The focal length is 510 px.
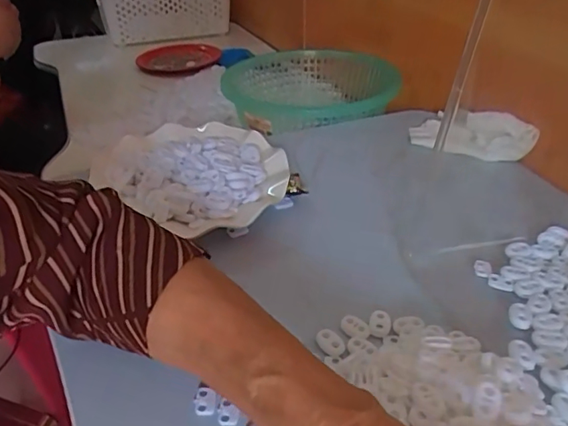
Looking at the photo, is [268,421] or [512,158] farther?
[512,158]

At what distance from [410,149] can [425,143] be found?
0.029 metres

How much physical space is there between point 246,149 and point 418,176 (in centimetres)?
18.9

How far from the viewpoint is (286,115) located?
2.155ft

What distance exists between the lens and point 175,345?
27.9cm

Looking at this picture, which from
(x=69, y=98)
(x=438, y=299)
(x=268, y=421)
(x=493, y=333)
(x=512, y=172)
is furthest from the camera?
(x=69, y=98)

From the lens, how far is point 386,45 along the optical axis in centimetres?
94.8

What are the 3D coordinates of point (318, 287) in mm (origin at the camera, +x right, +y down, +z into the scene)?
(29, 63, 434)

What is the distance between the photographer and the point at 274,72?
0.832m

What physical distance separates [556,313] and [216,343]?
0.245 meters

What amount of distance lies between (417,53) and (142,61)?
55.6 cm

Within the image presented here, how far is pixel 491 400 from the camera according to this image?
0.905 ft

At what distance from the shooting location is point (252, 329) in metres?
0.261

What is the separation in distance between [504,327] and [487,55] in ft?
1.213

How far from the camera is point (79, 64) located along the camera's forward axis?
1.090 metres

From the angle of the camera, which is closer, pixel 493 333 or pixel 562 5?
pixel 493 333

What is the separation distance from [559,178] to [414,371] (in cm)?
31.7

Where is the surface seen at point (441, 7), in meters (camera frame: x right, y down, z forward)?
(0.200, -0.260, 0.648)

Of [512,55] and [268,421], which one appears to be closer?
[268,421]

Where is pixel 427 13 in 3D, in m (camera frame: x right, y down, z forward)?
(0.196, -0.273, 0.701)

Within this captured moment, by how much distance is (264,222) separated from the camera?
0.459 metres

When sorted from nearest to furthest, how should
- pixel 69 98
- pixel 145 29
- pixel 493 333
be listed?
1. pixel 493 333
2. pixel 69 98
3. pixel 145 29

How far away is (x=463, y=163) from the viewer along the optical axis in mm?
546
